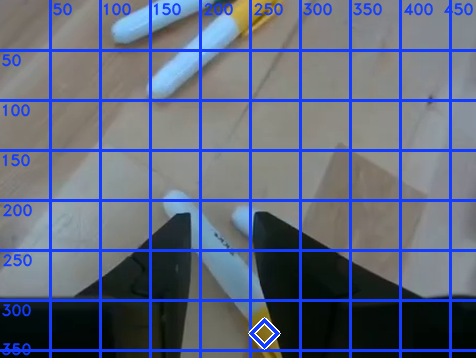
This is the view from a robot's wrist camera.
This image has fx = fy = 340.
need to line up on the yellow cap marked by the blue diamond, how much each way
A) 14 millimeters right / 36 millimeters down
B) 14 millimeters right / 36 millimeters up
A) 14 millimeters right / 36 millimeters down

